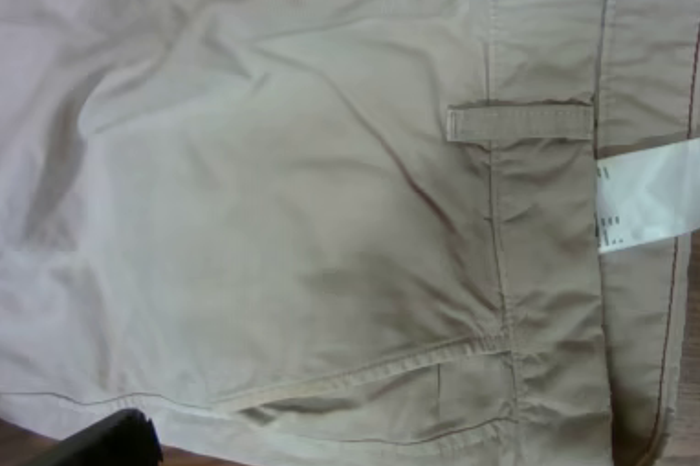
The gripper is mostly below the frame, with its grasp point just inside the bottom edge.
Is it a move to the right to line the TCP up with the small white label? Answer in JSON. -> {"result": true}
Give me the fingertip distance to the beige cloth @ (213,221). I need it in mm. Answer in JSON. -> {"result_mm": 217}
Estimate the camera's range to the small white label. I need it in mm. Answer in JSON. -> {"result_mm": 233}
